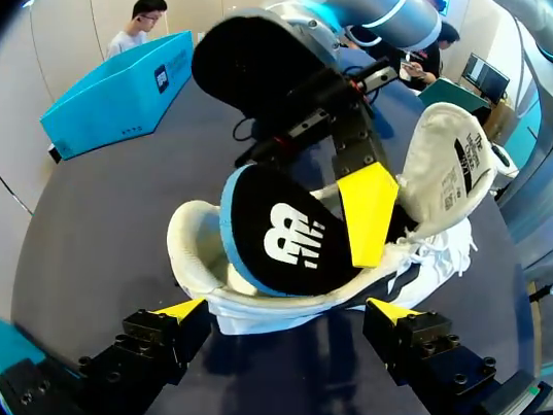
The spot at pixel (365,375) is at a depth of 14 cm.
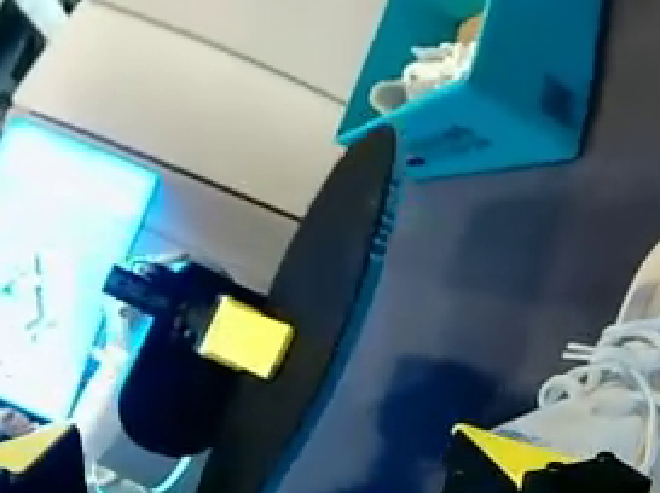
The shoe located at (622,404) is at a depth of 21 cm.
